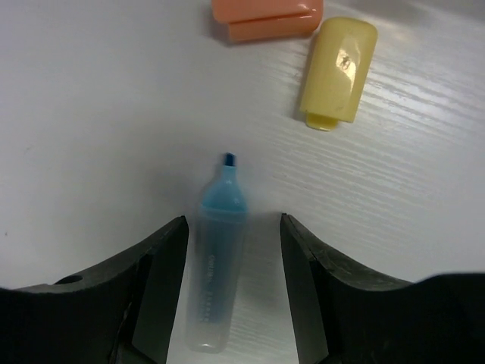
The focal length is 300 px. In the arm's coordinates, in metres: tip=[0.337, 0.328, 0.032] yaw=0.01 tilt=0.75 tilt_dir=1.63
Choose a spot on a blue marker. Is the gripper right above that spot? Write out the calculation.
Blue marker: pixel (217, 265)
Going straight down, the gripper lands at: (233, 222)
Gap right in the picture ≈ -0.008 m
Gap up in the picture ≈ -0.022 m
Picture right, in the arm's axes = (cos(yaw), sin(yaw)) = (cos(0.01), sin(0.01)) = (1.000, 0.010)
Picture up, in the arm's axes = (-sin(yaw), cos(yaw)) = (-0.010, 1.000)
Move = gap right * picture right + gap up * picture up = -0.008 * (1.000, 0.010) + (-0.022) * (-0.010, 1.000) = (-0.008, -0.022) m
Goal = tip + move = (0.337, 0.328) + (-0.008, -0.022) = (0.329, 0.306) m
Length of the move = sqrt((-0.008)^2 + (-0.022)^2) = 0.023 m
Lined up (within 0.02 m)? 0.023 >= 0.02, so no
